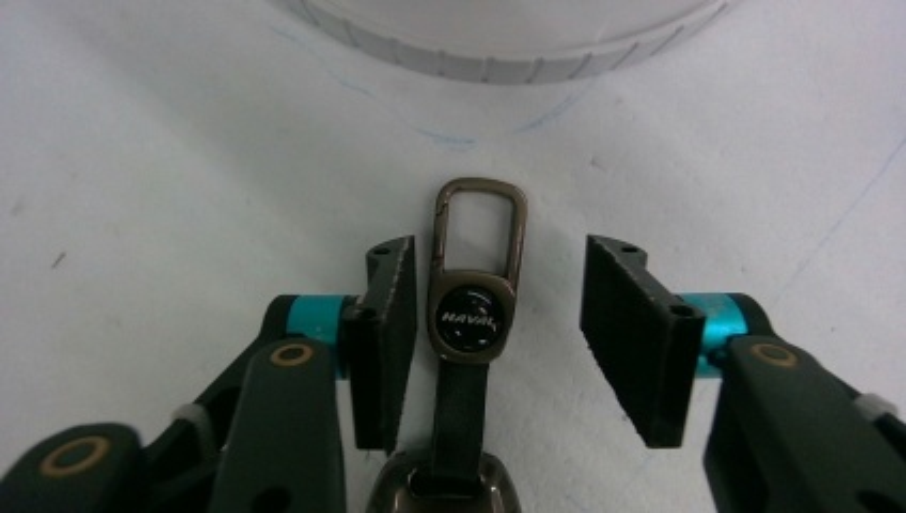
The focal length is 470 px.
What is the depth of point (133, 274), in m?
0.110
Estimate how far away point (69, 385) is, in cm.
11.3
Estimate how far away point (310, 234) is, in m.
0.111
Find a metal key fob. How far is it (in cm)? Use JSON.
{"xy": [471, 293], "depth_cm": 10.8}
